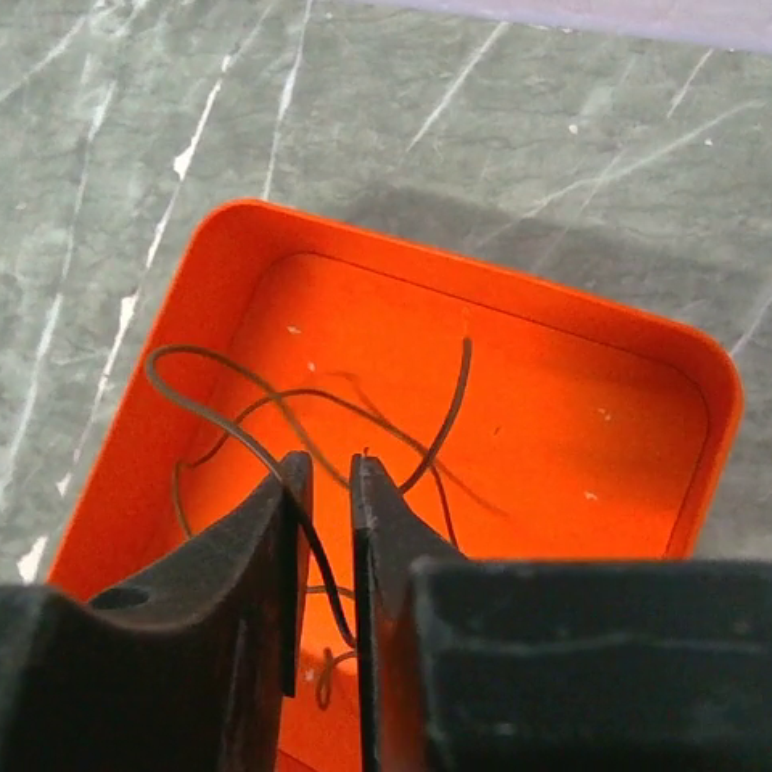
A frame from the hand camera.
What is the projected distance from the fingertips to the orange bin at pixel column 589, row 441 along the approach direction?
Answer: Looks like 6.3 centimetres.
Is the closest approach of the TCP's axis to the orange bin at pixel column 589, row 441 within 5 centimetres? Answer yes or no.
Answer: no
